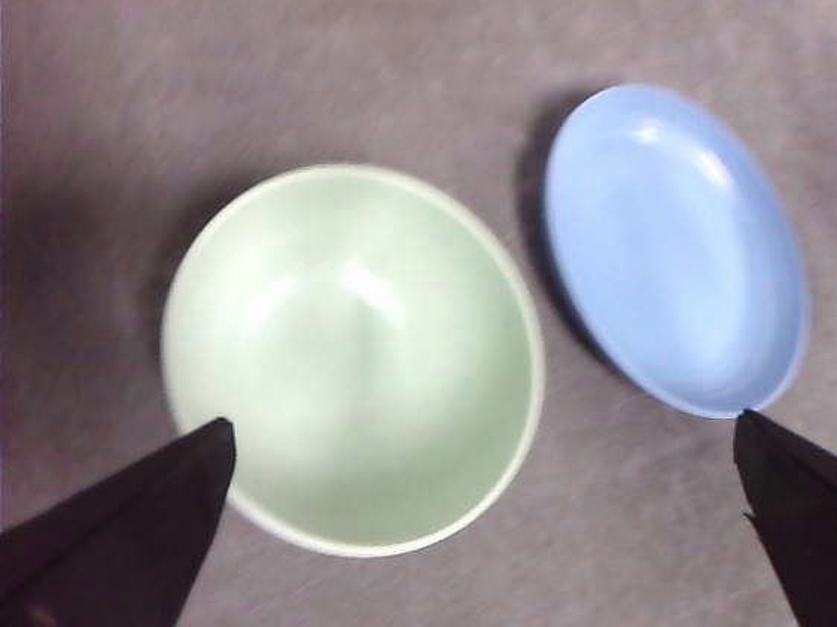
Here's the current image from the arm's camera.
Q: The camera is staying still. Which way should the blue plate at <673, 243> move so it's centred from side to side in the photo?
A: Left.
Q: Left or right: which way does the blue plate at <673, 243> travel to reach the green bowl at <349, 317> in this shot?
A: Left.
